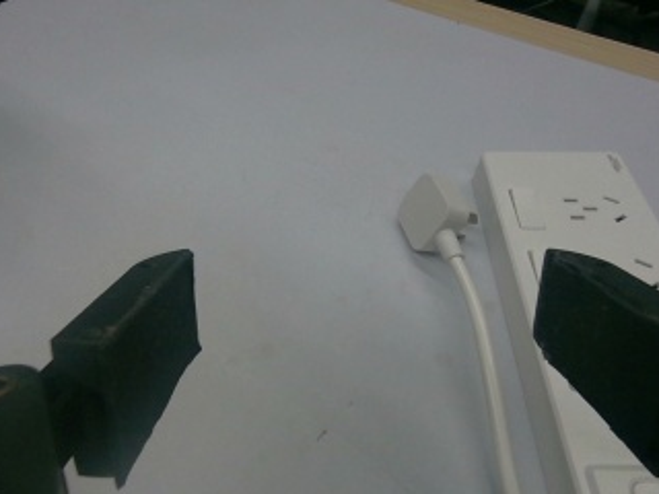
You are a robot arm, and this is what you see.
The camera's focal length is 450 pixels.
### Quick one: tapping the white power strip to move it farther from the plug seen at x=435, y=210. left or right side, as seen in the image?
left

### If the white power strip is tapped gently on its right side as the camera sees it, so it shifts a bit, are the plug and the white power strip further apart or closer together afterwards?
closer together

